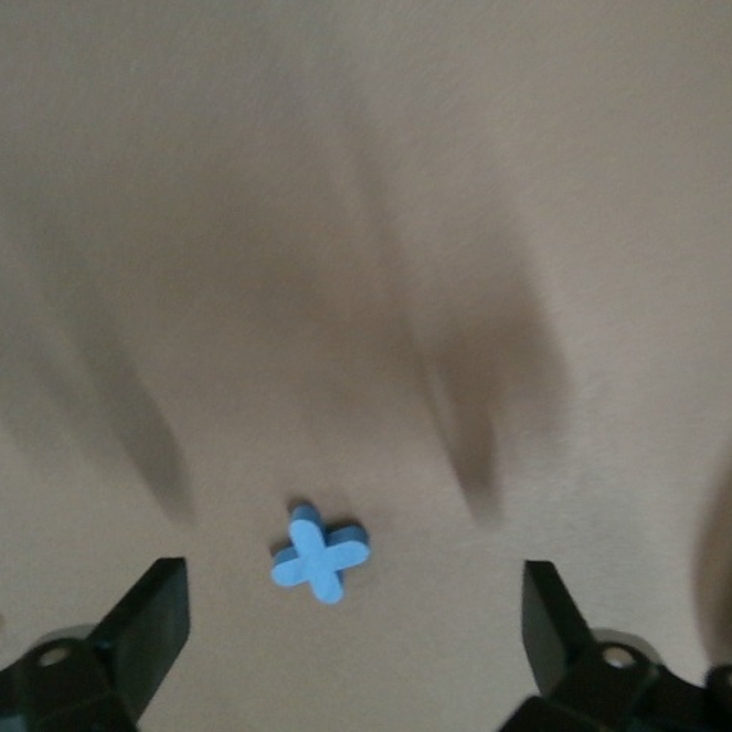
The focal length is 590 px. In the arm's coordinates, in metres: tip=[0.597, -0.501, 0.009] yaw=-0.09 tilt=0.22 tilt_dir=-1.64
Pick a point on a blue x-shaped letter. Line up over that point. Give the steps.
Blue x-shaped letter: pixel (321, 557)
Where the gripper would land: (357, 561)
Error right in the picture: about -0.010 m
Error up in the picture: about 0.009 m
Picture right, in the arm's axes = (cos(yaw), sin(yaw)) = (cos(-0.09), sin(-0.09)) = (0.996, -0.090)
Picture up, in the arm's axes = (-sin(yaw), cos(yaw)) = (0.090, 0.996)
Move = error right * picture right + error up * picture up = -0.010 * (0.996, -0.090) + 0.009 * (0.090, 0.996) = (-0.009, 0.010) m
New position = tip + move = (0.597, -0.501) + (-0.009, 0.010) = (0.588, -0.491) m
Distance to move = sqrt((-0.009)^2 + 0.010^2) = 0.013 m
Lined up before the move (within 0.02 m)? 0.013 < 0.02, so yes
